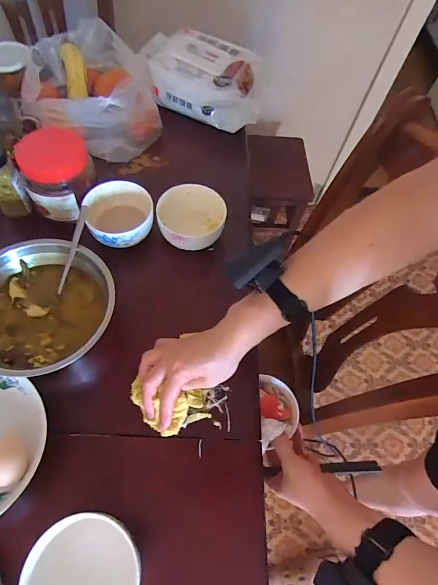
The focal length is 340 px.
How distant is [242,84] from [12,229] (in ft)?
1.714

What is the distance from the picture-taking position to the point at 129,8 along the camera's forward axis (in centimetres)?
119.4

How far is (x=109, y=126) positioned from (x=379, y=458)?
1.298 m

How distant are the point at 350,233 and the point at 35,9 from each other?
3.862 ft

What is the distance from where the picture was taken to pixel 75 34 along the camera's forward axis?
0.713 meters

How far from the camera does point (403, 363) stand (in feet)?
4.629

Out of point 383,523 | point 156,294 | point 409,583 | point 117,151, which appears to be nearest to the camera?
point 409,583

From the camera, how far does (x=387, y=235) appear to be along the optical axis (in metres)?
0.326

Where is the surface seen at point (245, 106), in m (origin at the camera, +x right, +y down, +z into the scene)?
(0.049, -0.357, 0.696)

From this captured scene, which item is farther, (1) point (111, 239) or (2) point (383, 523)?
(1) point (111, 239)

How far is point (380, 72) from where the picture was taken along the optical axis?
1.423m

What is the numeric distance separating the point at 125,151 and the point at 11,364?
44.5 centimetres

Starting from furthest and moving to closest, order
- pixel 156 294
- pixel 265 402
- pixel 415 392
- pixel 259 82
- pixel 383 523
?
pixel 259 82 → pixel 156 294 → pixel 265 402 → pixel 415 392 → pixel 383 523

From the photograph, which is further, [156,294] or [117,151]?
[117,151]

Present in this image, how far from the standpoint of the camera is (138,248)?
54.4 cm

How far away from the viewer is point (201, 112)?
2.320ft

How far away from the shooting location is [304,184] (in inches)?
45.61

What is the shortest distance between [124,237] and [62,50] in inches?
18.58

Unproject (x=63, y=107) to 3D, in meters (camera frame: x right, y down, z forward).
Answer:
(-0.263, -0.307, 0.584)

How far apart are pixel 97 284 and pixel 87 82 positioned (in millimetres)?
455

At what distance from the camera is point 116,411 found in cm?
46.9

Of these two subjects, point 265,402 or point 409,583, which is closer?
point 409,583

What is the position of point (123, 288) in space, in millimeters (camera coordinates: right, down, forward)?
(-155, -4, 536)
